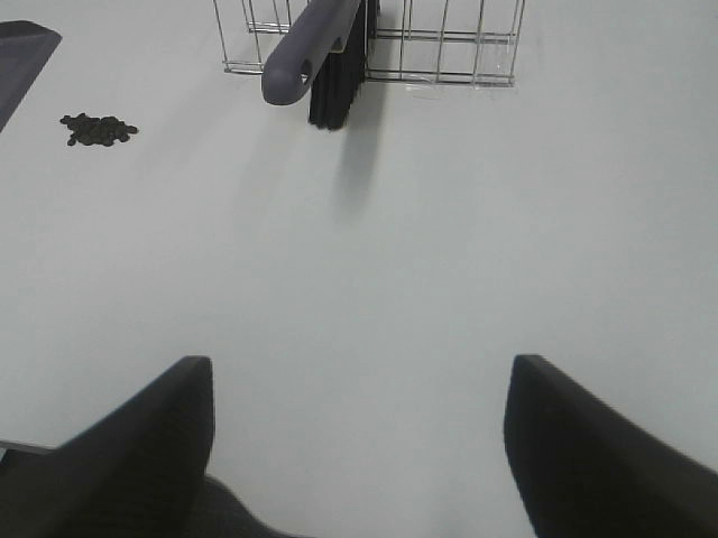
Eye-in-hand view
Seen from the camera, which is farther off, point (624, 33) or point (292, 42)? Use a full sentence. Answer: Out of point (624, 33) and point (292, 42), the one further from the camera is point (624, 33).
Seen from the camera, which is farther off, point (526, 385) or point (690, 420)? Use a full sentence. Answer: Out of point (526, 385) and point (690, 420), the one further from the camera is point (690, 420).
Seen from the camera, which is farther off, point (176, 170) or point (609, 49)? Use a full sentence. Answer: Out of point (176, 170) and point (609, 49), the one further from the camera is point (609, 49).
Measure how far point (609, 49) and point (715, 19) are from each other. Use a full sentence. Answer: The distance from point (609, 49) to point (715, 19) is 5.7 in.
